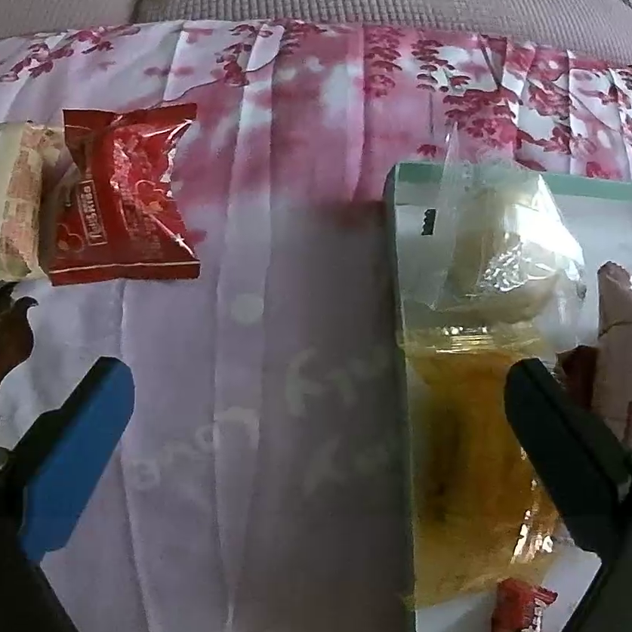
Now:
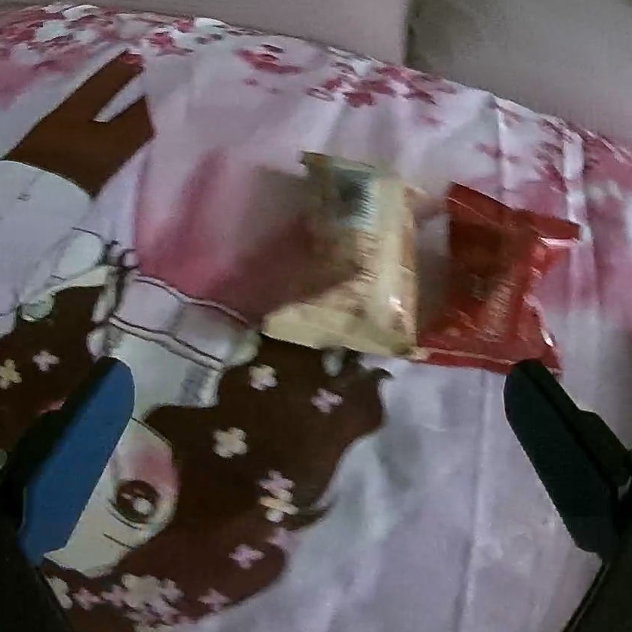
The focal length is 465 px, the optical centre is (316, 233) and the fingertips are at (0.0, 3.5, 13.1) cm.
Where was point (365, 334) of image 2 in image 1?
out of view
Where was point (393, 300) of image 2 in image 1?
[1, 228]
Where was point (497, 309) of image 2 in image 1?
[89, 211]
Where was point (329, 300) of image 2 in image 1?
out of view
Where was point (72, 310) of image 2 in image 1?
out of view
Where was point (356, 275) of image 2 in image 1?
out of view
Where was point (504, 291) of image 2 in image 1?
[89, 192]
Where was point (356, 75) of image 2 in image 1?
[46, 49]
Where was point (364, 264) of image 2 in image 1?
out of view
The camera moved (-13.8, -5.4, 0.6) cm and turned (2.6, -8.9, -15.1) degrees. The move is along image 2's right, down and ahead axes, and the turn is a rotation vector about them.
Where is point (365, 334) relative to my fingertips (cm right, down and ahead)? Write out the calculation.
Match in image 1: out of view, so can't triangulate
Depth by eye ≈ 17.8 cm
Right of the camera = (x - centre x) * depth / focal length = (365 - 316) * 17.8 / 465 = 1.9 cm
Down from the camera = (y - centre y) * depth / focal length = (334 - 233) * 17.8 / 465 = 3.9 cm
From the fingertips = (right, down, depth) - fingertips = (1.9, 3.9, 17.8) - (0.0, 3.5, 13.1) = (1.9, 0.4, 4.7) cm
Between the fingers? no
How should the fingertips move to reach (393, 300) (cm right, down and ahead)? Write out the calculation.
Match in image 1: (1, 228)
Lens distortion: too large to triangulate
Depth by eye ≈ 17.6 cm
Right of the camera = (x - centre x) * depth / focal length = (393 - 316) * 17.6 / 465 = 2.9 cm
Down from the camera = (y - centre y) * depth / focal length = (300 - 233) * 17.6 / 465 = 2.5 cm
From the fingertips = (right, down, depth) - fingertips = (2.9, 2.5, 17.6) - (0.0, 3.5, 13.1) = (2.9, -1.0, 4.5) cm
Between the fingers? no
